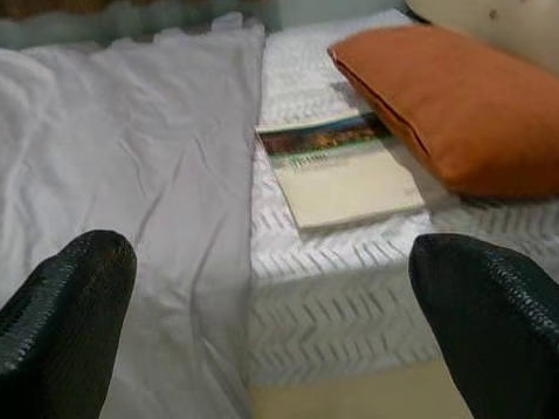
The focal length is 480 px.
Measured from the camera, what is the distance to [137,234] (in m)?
0.577

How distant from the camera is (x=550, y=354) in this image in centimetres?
6.5

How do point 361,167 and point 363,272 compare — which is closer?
point 363,272

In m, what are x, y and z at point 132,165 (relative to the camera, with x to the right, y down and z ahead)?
(-0.209, -0.062, 0.663)

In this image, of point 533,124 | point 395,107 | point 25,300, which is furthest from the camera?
point 395,107

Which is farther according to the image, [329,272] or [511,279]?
[329,272]

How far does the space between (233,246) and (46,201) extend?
250mm

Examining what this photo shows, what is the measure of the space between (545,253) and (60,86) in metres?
0.969

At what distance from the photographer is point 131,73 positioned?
104.2 cm

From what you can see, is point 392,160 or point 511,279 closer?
point 511,279

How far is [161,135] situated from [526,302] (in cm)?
74.4

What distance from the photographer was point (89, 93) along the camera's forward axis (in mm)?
967

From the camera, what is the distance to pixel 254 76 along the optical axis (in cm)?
97.1

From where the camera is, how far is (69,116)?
34.49 inches

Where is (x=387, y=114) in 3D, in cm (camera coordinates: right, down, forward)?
(14.6, -12.9, 65.8)

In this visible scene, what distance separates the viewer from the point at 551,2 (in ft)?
2.267

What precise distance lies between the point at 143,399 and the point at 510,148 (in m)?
0.533

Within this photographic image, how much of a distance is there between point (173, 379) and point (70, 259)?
0.566 meters

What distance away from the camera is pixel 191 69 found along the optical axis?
1.032 metres

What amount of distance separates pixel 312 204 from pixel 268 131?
0.694 feet

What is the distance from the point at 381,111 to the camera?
68.1 centimetres

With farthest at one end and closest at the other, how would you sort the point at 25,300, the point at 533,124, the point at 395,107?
the point at 395,107 > the point at 533,124 > the point at 25,300

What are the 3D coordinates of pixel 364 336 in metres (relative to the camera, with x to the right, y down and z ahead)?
(0.102, 0.155, 0.583)
